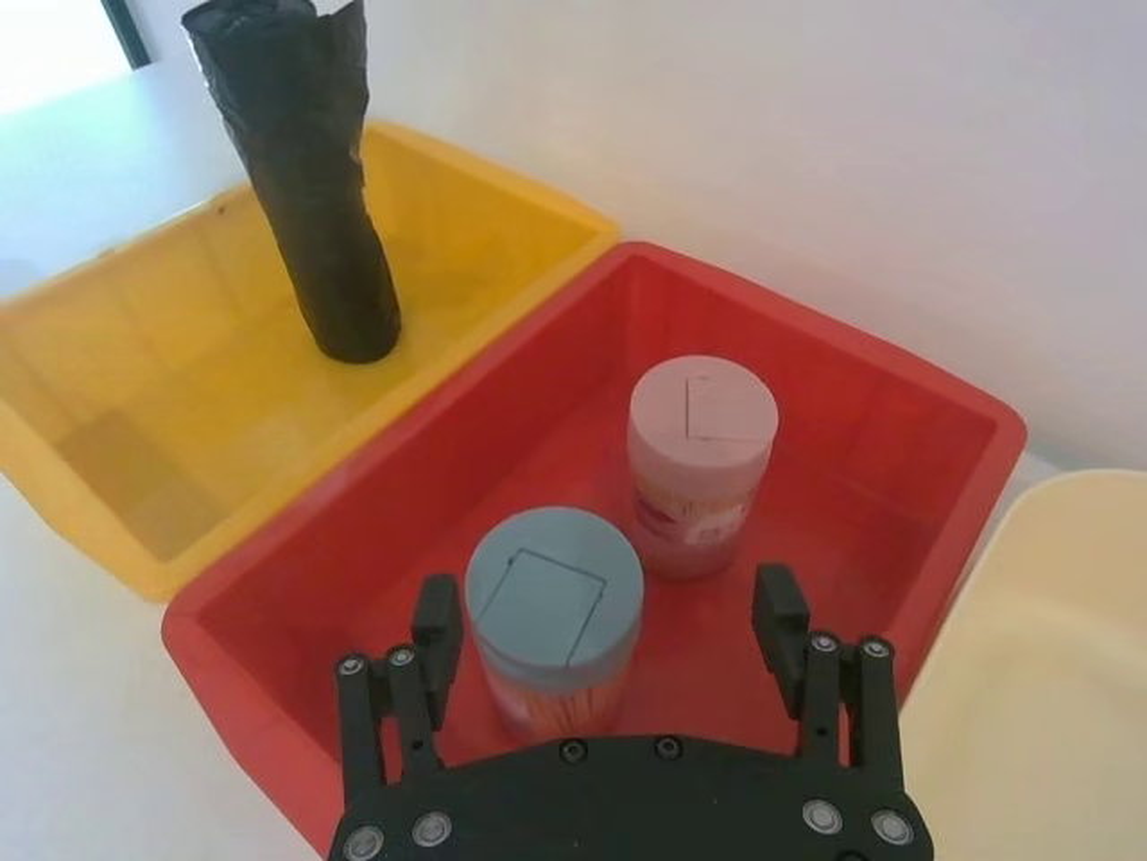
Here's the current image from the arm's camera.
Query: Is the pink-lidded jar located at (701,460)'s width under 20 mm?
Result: No.
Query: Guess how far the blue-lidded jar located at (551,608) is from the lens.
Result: 191 mm.
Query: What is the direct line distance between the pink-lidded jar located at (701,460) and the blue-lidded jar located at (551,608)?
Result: 70 mm.
